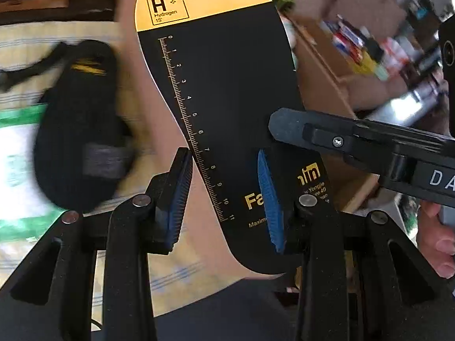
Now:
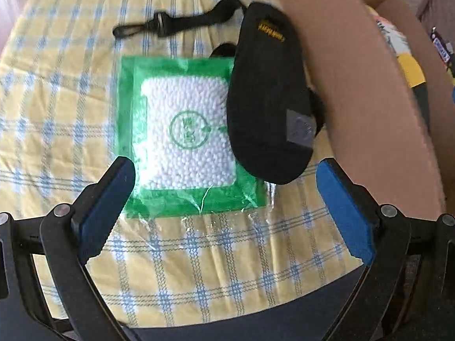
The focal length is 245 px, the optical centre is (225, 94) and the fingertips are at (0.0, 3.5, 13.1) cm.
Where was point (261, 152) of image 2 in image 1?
[60, 185]
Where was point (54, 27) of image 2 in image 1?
out of view
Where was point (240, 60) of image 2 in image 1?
[47, 105]
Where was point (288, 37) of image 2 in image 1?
[108, 71]
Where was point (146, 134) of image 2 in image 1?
out of view
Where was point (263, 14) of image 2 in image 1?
[84, 52]
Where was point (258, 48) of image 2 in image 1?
[71, 87]
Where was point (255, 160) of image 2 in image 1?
[56, 193]
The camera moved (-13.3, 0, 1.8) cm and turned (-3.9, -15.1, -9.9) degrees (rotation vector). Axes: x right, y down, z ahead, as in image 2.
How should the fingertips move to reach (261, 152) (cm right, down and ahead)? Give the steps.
Same point in image 1: (60, 185)
Lens distortion: too large to triangulate
Estimated depth ~ 19.1 cm
Right of the camera ~ 2.9 cm
Down from the camera ~ 4.7 cm
From the fingertips = (right, down, depth) - fingertips = (2.9, 4.7, 19.1) - (0.0, 3.5, 13.1) = (2.9, 1.2, 6.0) cm
Between the fingers? no
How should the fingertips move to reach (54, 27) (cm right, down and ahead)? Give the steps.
Same point in image 1: out of view, so can't triangulate
Estimated depth ~ 20.7 cm
Right of the camera ~ -18.3 cm
Down from the camera ~ -7.1 cm
From the fingertips = (right, down, depth) - fingertips = (-18.3, -7.1, 20.7) - (0.0, 3.5, 13.1) = (-18.3, -10.6, 7.6) cm
Between the fingers? no
